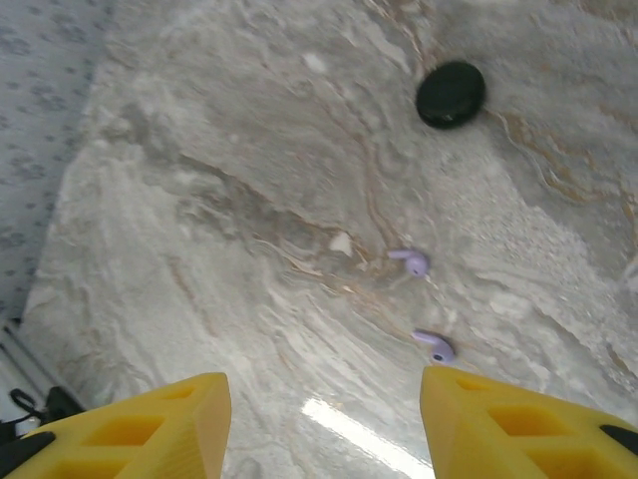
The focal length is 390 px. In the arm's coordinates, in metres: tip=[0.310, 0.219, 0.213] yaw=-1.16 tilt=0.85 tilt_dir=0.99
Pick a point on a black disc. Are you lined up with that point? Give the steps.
Black disc: pixel (451, 95)
Where the gripper would land if lowered straight down: (483, 351)
Offset right in the image ≈ 0.003 m
Offset up in the image ≈ 0.175 m
Image right, in the arm's axes = (cos(yaw), sin(yaw)) = (cos(-1.16), sin(-1.16)) = (0.399, -0.917)
Image up, in the arm's axes = (-sin(yaw), cos(yaw)) = (0.917, 0.399)
Move = offset right × image right + offset up × image up = 0.003 × (0.399, -0.917) + 0.175 × (0.917, 0.399) = (0.162, 0.067) m
New position = tip + move = (0.310, 0.219) + (0.162, 0.067) = (0.472, 0.286) m
Length of the move = √(0.162² + 0.067²) = 0.175 m
Lined up (within 0.02 m)? 0.175 ≥ 0.02, so no
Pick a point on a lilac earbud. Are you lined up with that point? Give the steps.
Lilac earbud: pixel (417, 263)
Where the gripper would land if lowered straight down: (483, 351)
Offset right in the image ≈ -0.035 m
Offset up in the image ≈ 0.061 m
Image right, in the arm's axes = (cos(yaw), sin(yaw)) = (cos(-1.16), sin(-1.16)) = (0.399, -0.917)
Image up, in the arm's axes = (-sin(yaw), cos(yaw)) = (0.917, 0.399)
Move = offset right × image right + offset up × image up = -0.035 × (0.399, -0.917) + 0.061 × (0.917, 0.399) = (0.042, 0.056) m
New position = tip + move = (0.310, 0.219) + (0.042, 0.056) = (0.352, 0.275) m
Length of the move = √(0.042² + 0.056²) = 0.070 m
Lined up (within 0.02 m)? 0.070 ≥ 0.02, so no
